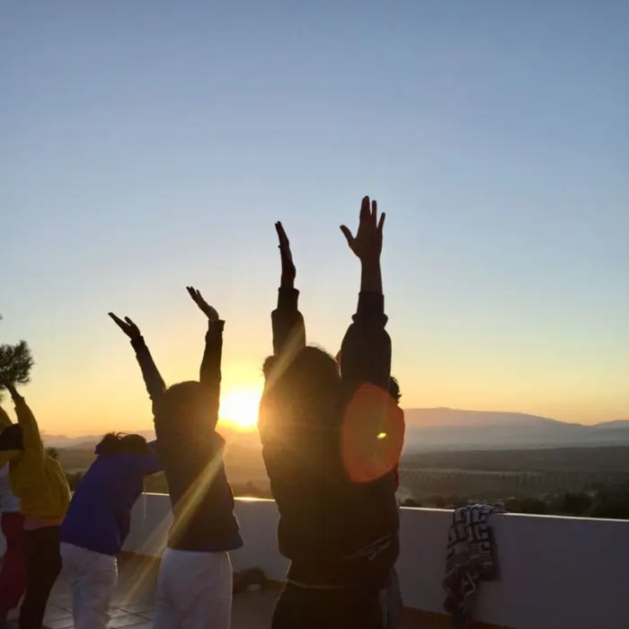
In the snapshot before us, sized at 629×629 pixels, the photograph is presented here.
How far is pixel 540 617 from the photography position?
5.75 m

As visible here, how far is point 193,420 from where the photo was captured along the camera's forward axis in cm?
354

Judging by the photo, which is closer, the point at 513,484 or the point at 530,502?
the point at 530,502

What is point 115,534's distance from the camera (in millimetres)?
4520

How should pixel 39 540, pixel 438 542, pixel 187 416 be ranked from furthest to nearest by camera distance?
pixel 438 542
pixel 39 540
pixel 187 416

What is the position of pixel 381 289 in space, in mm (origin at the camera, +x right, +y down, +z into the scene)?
(190, -70, 2100)

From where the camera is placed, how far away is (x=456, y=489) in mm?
45000

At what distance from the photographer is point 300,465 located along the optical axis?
215 centimetres

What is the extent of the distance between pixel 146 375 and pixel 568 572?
12.0 feet

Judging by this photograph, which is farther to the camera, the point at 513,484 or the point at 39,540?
the point at 513,484

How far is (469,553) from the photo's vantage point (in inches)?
241

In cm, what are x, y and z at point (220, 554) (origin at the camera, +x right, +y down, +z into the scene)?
(-44, 113, 349)

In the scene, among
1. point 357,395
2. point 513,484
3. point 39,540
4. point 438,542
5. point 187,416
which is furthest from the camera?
point 513,484

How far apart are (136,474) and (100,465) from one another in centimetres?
25

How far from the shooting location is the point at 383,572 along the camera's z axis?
2.06m

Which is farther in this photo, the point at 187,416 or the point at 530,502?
the point at 530,502

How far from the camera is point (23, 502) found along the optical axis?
5.42 m

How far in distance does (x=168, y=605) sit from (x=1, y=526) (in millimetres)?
3920

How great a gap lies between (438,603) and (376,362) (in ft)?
17.2

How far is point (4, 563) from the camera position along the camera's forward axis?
6.16 m

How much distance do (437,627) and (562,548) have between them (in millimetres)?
1353

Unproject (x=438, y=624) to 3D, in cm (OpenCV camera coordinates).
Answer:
(106, 267, 636)

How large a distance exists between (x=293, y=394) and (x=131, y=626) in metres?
5.26
